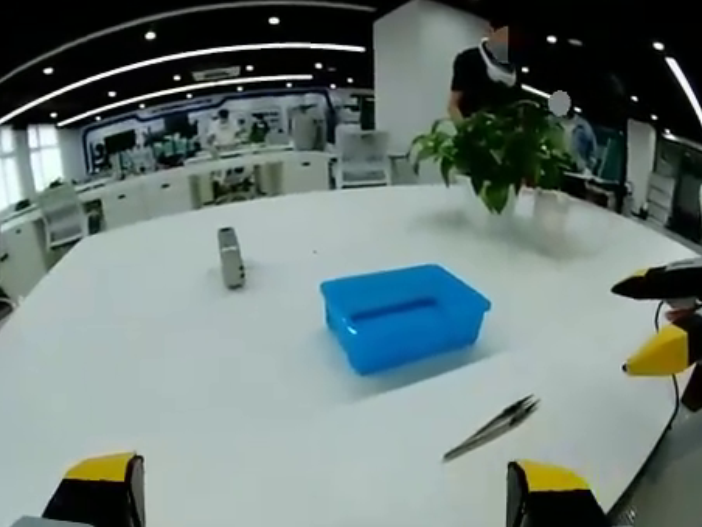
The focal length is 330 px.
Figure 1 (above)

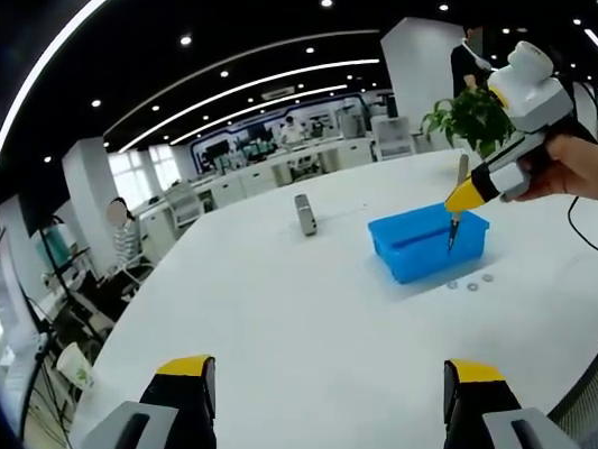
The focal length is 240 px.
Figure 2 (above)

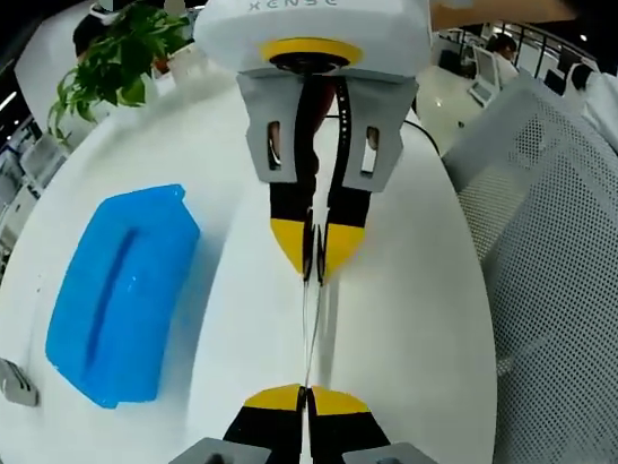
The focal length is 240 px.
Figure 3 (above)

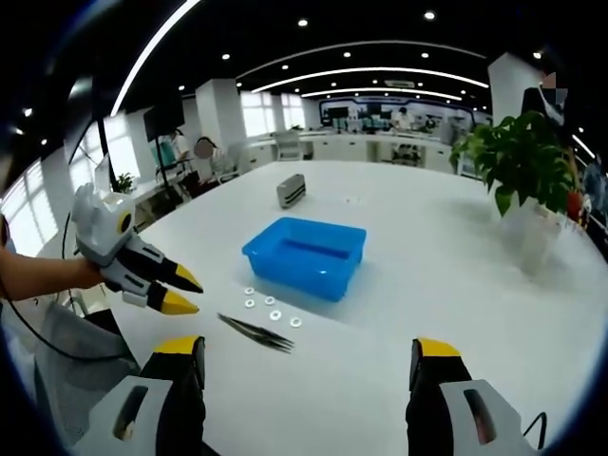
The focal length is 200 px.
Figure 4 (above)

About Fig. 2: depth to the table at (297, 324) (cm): 28.9
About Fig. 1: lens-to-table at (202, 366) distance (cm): 32.0
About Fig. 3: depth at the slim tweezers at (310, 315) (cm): 15.2
